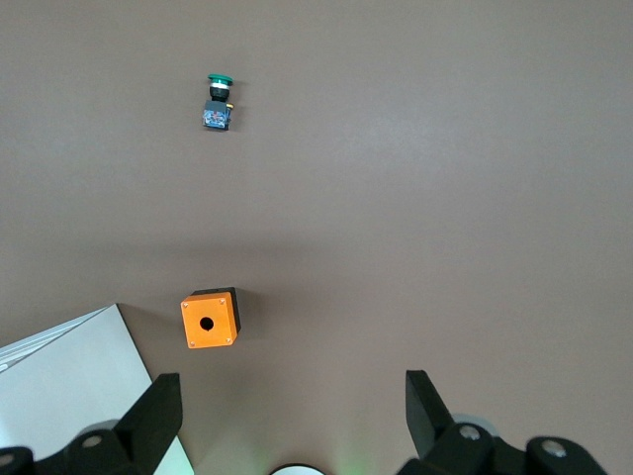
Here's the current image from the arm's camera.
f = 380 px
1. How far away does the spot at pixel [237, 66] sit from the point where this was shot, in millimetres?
596 millimetres
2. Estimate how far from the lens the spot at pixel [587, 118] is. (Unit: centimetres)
58.9 centimetres
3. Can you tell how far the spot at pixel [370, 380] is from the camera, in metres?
0.675 metres
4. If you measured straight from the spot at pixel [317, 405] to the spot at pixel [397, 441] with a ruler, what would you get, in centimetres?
16.1 centimetres
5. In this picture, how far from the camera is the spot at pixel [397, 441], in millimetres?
693 millimetres
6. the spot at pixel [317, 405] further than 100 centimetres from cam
no
